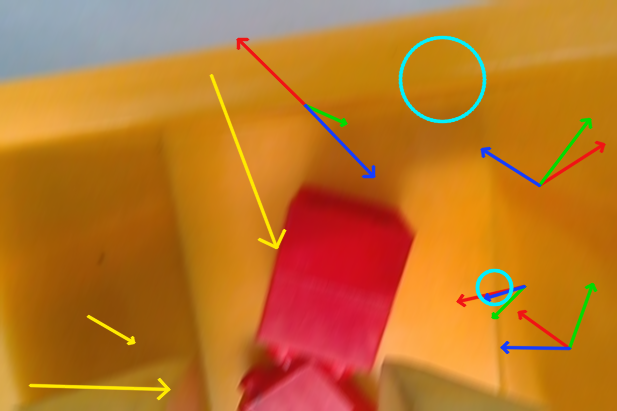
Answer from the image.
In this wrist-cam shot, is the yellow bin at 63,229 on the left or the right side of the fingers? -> left
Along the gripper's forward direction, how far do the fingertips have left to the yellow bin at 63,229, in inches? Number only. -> 0.7
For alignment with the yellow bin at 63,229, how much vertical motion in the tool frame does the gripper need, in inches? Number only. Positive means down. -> -1.0
